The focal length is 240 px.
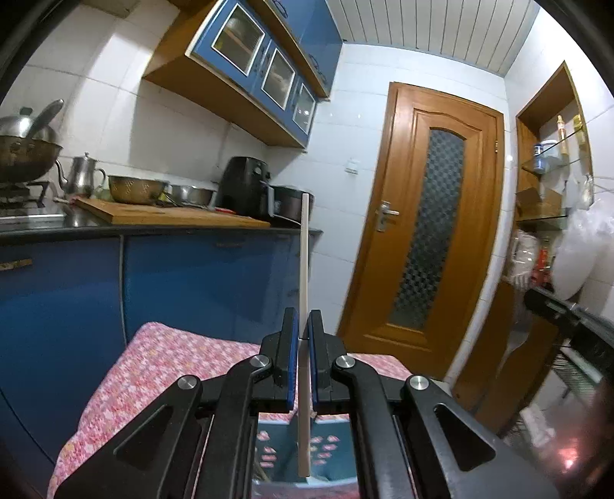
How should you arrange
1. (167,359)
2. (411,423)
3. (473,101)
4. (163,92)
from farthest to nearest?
1. (473,101)
2. (163,92)
3. (167,359)
4. (411,423)

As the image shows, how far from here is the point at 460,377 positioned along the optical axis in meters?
1.12

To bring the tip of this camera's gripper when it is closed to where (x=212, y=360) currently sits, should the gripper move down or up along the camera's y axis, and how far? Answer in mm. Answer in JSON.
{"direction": "down", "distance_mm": 148}

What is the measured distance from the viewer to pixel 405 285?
1353mm

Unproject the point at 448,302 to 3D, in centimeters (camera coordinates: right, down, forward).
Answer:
(89.1, 29.0, 127.2)

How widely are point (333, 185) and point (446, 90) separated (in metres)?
1.13

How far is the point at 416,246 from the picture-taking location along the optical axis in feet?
4.30

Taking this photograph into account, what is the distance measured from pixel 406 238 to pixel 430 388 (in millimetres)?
1383

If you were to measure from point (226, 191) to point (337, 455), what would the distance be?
3.597 feet

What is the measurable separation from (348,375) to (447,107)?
5.720 ft

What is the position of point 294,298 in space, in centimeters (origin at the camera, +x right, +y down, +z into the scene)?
(-7.0, 25.8, 143.7)

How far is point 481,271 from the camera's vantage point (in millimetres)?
1182

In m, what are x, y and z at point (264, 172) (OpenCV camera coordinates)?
(-0.199, -0.405, 1.085)

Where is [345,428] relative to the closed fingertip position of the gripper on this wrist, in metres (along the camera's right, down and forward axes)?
(0.037, 0.128, 0.047)

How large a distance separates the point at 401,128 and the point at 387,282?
3.211ft

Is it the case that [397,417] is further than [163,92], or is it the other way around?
[163,92]

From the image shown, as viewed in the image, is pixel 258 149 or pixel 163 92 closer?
pixel 163 92

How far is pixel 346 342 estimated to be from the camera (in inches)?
58.34

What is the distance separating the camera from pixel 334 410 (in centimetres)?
6.7

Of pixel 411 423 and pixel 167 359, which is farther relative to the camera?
pixel 167 359

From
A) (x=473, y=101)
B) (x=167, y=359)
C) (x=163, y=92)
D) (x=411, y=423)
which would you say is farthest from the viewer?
(x=473, y=101)

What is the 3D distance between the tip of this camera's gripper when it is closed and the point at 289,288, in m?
1.19

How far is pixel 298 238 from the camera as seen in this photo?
1.24 metres

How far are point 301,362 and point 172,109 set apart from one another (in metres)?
1.15

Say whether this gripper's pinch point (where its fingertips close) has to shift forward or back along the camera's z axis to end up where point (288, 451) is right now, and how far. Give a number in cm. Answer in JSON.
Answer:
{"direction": "forward", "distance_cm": 3.8}

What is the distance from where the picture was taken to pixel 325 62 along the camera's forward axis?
1.17m

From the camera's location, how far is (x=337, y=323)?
1.54 meters
